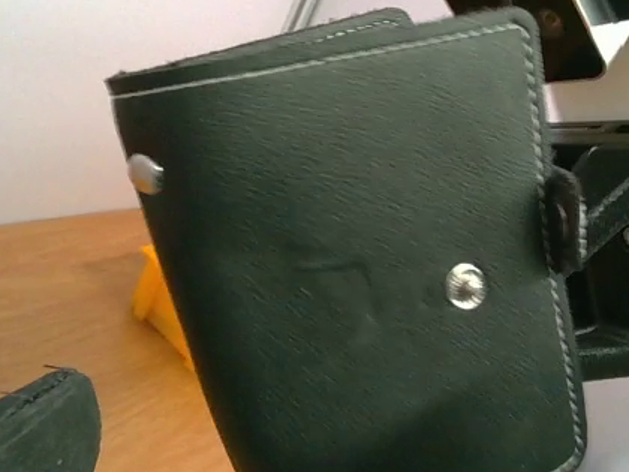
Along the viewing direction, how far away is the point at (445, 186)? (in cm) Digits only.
10.7
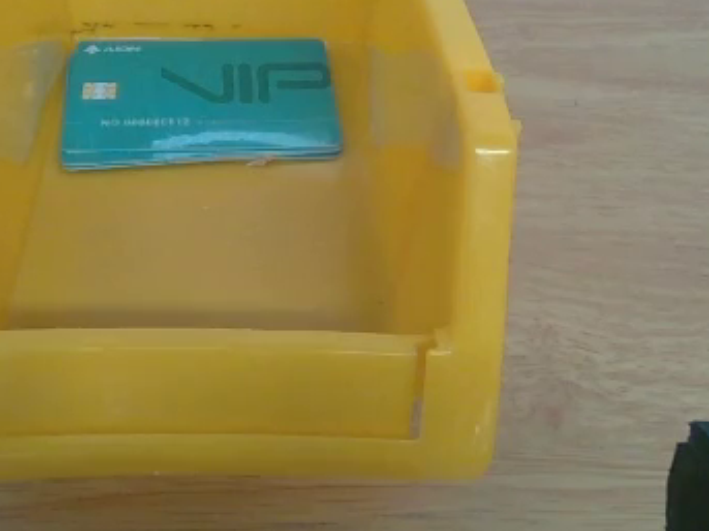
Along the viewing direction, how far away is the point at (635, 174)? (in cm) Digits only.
26.1
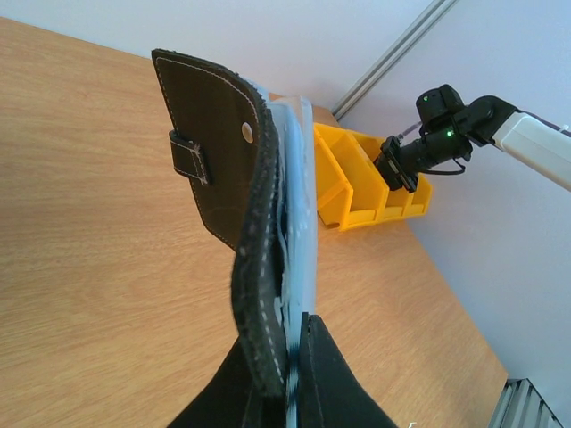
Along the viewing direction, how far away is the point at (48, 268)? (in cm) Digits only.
27.7
